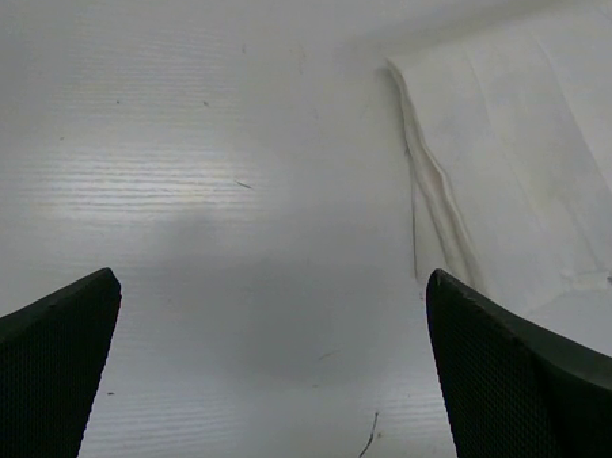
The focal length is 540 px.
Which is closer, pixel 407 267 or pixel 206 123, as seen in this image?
pixel 206 123

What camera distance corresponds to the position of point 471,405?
111mm

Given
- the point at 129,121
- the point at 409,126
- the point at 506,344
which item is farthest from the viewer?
the point at 409,126

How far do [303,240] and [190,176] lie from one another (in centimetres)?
8.4

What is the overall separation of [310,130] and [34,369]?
277 mm

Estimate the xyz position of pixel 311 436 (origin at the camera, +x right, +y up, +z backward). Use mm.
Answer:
(3, -140, -360)

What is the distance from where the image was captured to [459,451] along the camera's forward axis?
0.397 feet

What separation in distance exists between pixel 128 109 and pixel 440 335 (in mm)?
264

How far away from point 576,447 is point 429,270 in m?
0.307

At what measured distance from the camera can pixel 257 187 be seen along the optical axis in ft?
1.142

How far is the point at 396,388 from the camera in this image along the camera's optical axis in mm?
372

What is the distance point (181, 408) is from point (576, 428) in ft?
1.007

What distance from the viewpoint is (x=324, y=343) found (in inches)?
14.19

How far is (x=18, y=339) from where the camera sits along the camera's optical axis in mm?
94

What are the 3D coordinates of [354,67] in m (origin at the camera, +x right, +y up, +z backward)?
(0.033, 0.110, -0.361)

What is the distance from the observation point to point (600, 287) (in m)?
0.390

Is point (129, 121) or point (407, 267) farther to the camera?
point (407, 267)

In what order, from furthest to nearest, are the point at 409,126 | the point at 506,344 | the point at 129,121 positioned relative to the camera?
the point at 409,126
the point at 129,121
the point at 506,344

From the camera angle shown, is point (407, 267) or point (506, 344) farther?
point (407, 267)

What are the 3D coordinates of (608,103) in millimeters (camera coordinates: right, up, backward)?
(202, 84, -357)

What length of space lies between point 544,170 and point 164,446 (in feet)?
1.000

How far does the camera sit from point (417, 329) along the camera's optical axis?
1.228ft

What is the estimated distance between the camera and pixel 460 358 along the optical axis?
11.7cm
